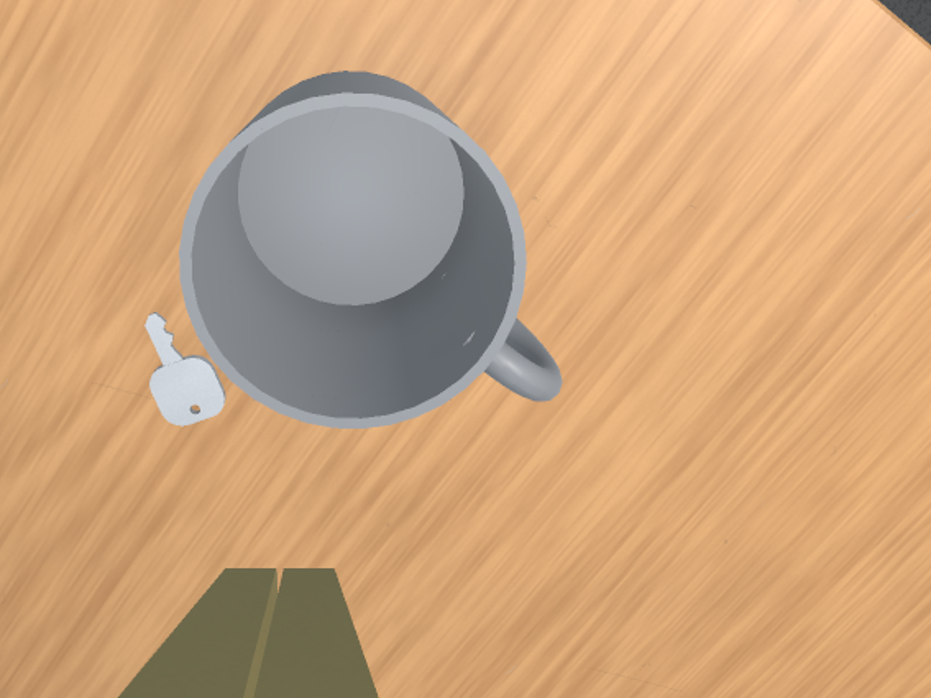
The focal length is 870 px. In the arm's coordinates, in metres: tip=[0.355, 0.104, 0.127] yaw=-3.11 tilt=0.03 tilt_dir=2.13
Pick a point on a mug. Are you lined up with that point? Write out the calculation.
Mug: at (358, 258)
Going straight down, the gripper lands at: (321, 244)
Gap right in the image ≈ 0.014 m
Gap up in the image ≈ -0.005 m
Image right, in the arm's axes = (cos(yaw), sin(yaw)) = (cos(-3.11), sin(-3.11)) = (-1.000, -0.032)
Image up, in the arm's axes = (-sin(yaw), cos(yaw)) = (0.032, -1.000)
Move = gap right × image right + gap up × image up = 0.014 × (-1.000, -0.032) + (-0.005) × (0.032, -1.000) = (-0.014, 0.005) m
Target = tip + move = (0.355, 0.104) + (-0.014, 0.005) = (0.341, 0.109) m
Length of the move = √((-0.014)² + 0.005²) = 0.015 m
Lined up (within 0.02 m)? 0.015 < 0.02, so yes
